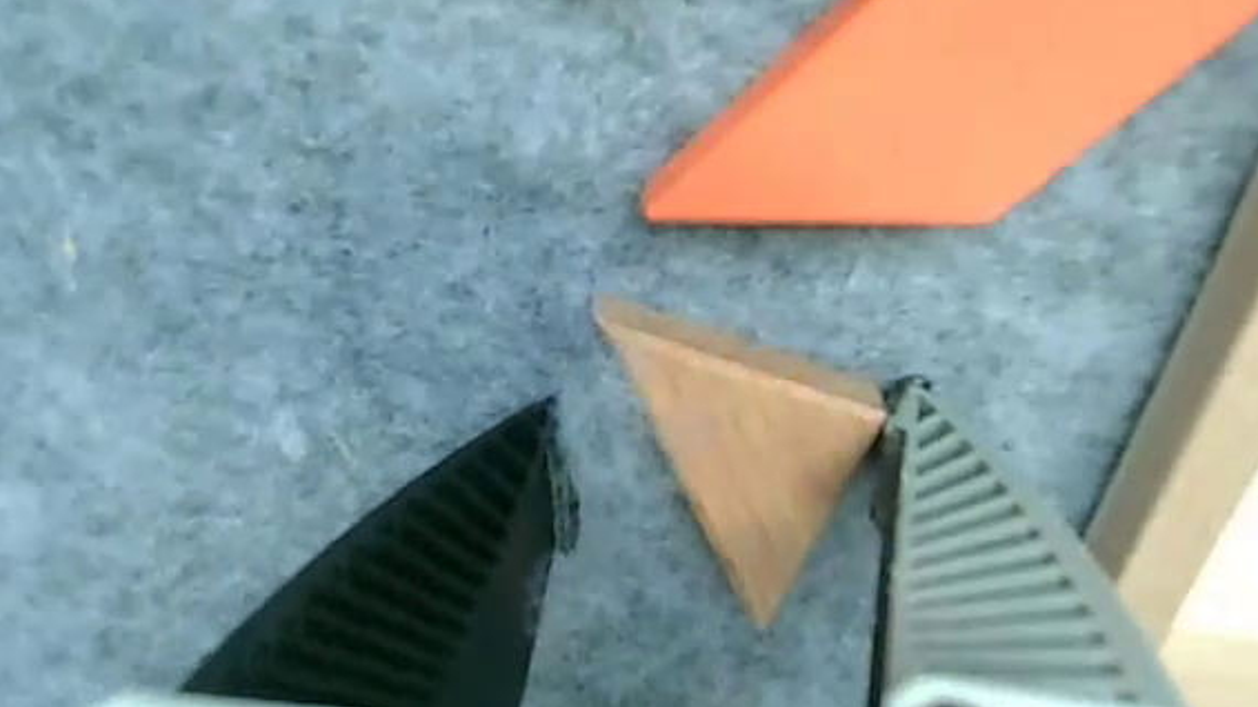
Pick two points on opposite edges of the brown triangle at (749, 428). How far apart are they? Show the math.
True span ≈ 2.3 cm
Edge pixels: (672, 467), (853, 376)
Span in the image = √((853 - 672)² + (467 - 376)²) = 203 px
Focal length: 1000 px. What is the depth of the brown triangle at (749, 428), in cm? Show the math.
Depth = focal length · true span / span in the image = 1000 · 2.3 / 203 = 11.3 cm
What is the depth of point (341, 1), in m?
0.096
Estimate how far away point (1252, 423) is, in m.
0.106
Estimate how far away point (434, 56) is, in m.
0.098
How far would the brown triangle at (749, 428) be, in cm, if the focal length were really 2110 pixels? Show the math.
Depth = focal length · true span / span in the image = 2110 · 2.3 / 203 = 23.9 cm
